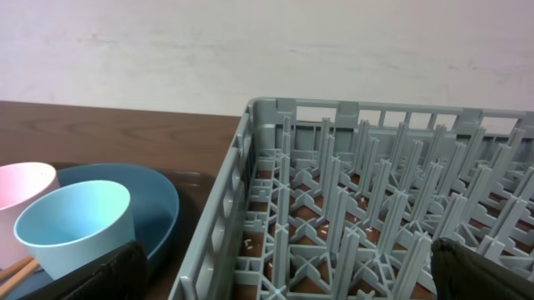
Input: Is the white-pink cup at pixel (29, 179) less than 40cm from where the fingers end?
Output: yes
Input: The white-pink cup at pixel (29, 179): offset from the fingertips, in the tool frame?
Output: 24.6cm to the left, 6.1cm down, 17.0cm forward
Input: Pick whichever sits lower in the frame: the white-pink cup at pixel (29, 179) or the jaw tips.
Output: the jaw tips
